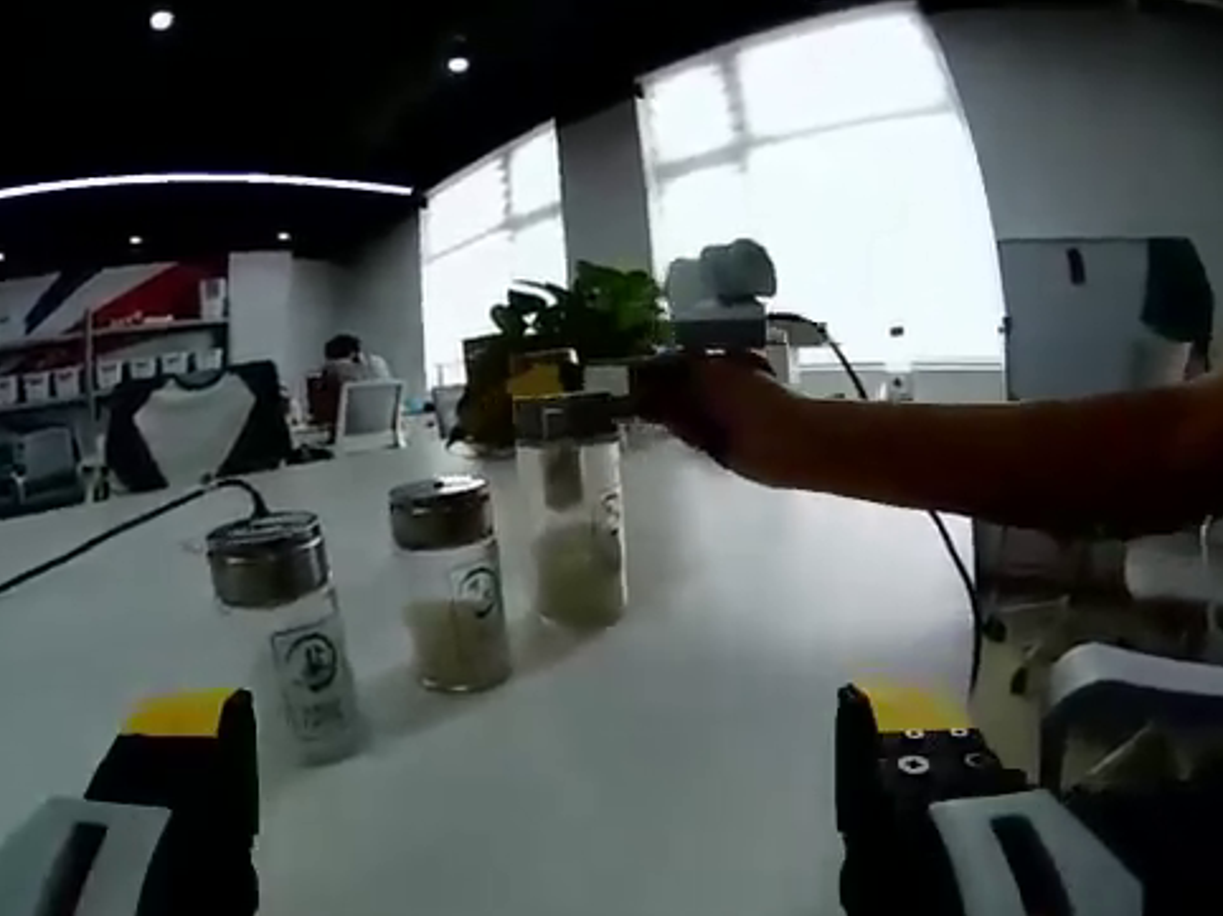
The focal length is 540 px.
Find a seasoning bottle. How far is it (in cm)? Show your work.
Position in the image: (445, 539)
Edge pixels: (408, 591), (501, 578)
Apparent size = √((501 − 408)² + (591 − 578)²) = 94 px
True size ≈ 3.9 cm
Depth = focal length × true size / apparent size = 540 × 3.9 / 94 = 22.4 cm
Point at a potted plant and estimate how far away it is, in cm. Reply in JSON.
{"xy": [610, 318], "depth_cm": 92.8}
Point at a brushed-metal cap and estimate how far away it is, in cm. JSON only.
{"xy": [270, 559], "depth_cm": 15.2}
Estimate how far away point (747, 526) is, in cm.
43.0
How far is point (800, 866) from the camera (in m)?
0.10
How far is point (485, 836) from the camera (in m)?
0.13
